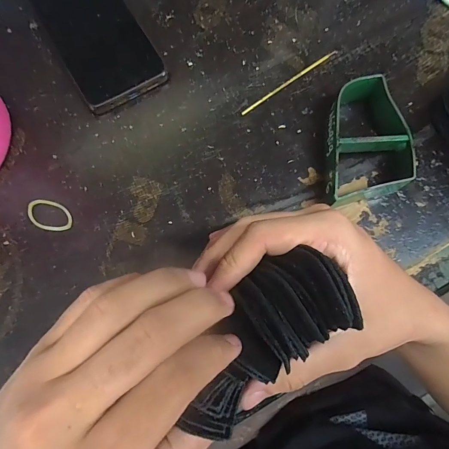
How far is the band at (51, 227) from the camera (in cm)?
24.9
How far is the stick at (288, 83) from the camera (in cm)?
28.3
